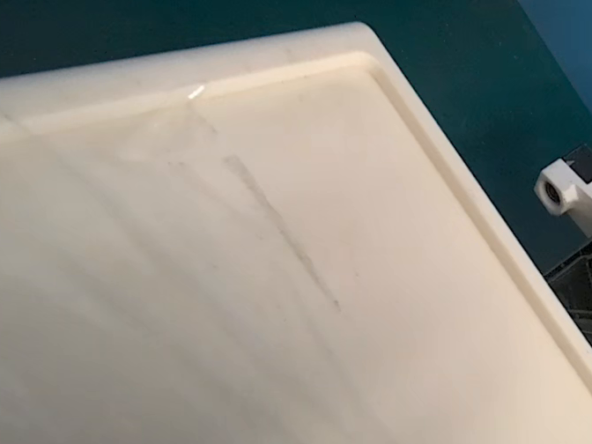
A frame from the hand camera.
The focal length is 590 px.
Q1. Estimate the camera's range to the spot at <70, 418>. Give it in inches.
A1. Maybe 4.5 inches.

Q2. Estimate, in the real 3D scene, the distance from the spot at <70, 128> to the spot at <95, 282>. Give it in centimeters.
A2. Somewhere around 3.2 centimeters.

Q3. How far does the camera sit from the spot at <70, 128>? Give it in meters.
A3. 0.142 meters from the camera.

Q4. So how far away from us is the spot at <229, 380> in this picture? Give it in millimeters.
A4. That's 125 millimeters.

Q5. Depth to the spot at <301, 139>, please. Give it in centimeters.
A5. 16.1 centimeters or so.

